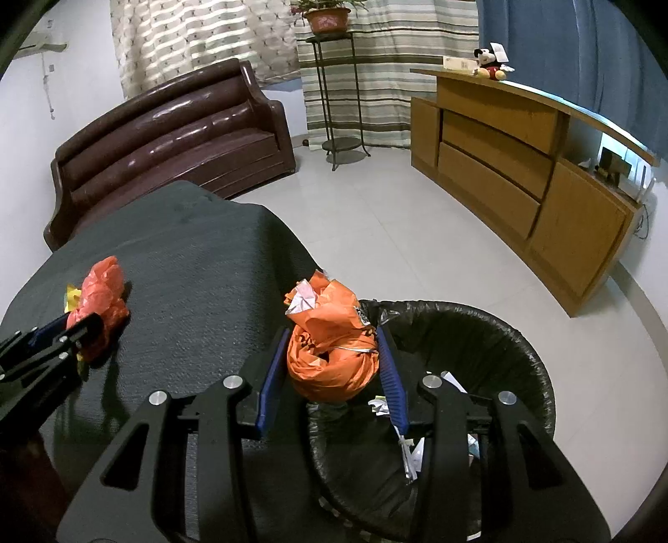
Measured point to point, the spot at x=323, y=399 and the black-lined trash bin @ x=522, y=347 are 0.227 m apart.
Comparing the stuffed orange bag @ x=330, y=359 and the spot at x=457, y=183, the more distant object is the spot at x=457, y=183.
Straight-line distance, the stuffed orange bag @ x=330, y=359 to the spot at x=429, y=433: 0.050 m.
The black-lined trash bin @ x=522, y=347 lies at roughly 0.205 m from the camera.
